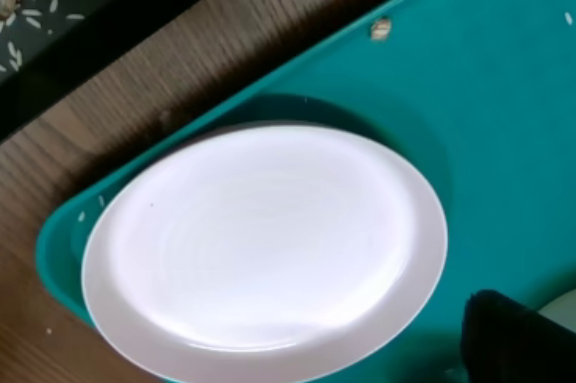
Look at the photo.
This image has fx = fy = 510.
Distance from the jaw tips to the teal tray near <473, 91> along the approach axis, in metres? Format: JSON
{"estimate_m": 0.154}

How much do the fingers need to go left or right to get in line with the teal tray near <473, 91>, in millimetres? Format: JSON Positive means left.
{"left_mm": -120}

